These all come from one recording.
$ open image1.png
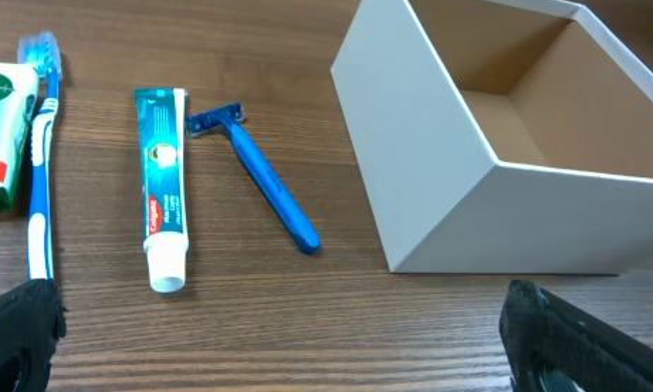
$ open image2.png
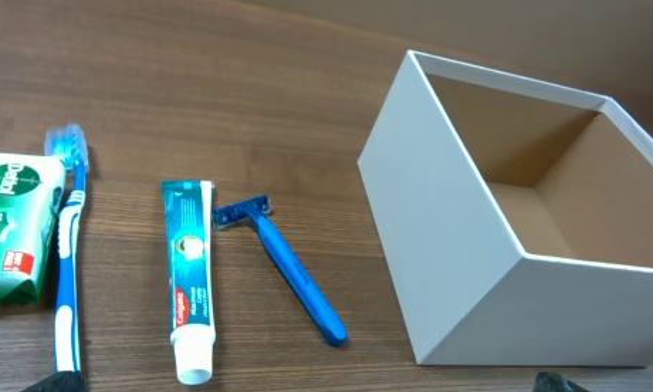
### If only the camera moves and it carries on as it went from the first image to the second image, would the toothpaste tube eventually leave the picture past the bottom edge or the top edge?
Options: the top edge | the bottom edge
the bottom edge

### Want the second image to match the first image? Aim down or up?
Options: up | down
down

